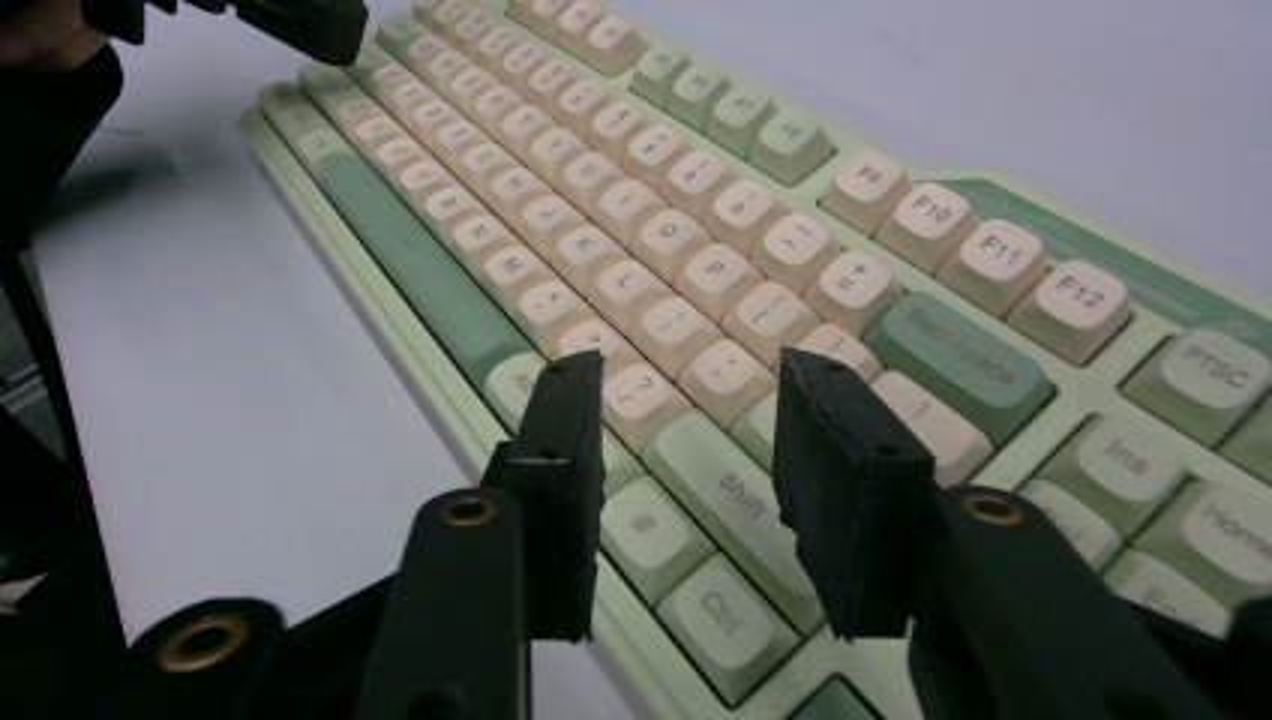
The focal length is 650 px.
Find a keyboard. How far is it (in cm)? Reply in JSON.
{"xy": [562, 196], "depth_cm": 20.2}
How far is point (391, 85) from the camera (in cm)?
24.8
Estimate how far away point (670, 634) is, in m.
0.13
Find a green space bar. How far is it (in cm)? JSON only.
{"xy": [478, 337], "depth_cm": 17.0}
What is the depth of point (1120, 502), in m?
0.12
